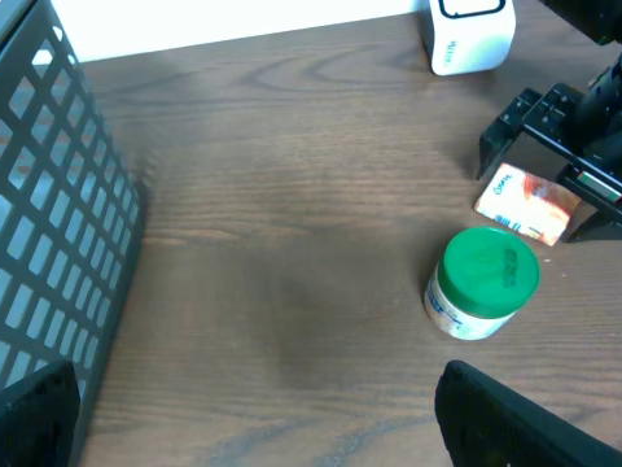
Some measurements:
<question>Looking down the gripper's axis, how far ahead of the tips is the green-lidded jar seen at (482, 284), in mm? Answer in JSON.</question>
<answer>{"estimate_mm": 180}</answer>
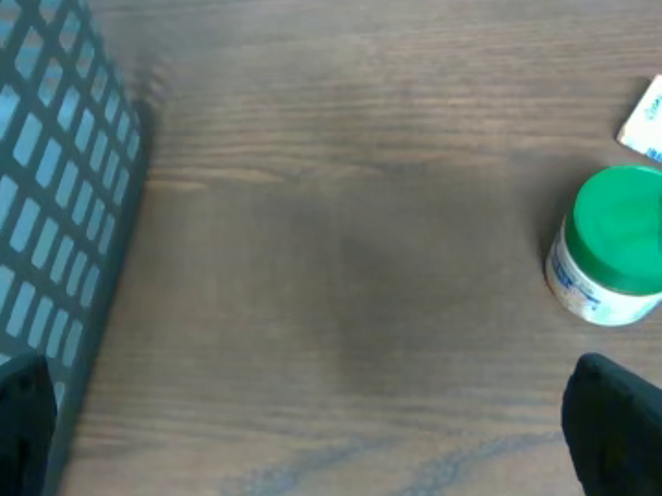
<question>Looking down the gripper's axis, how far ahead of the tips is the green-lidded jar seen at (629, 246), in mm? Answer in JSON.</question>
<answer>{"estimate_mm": 186}</answer>
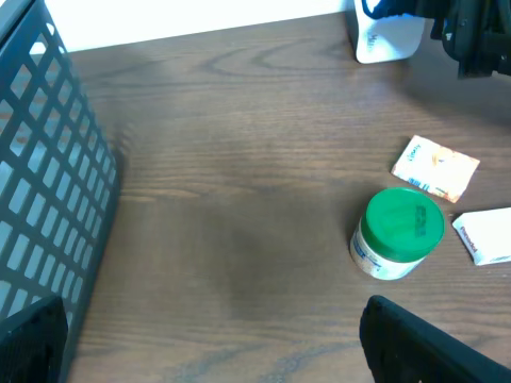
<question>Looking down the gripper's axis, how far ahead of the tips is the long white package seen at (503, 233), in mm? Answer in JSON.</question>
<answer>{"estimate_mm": 222}</answer>
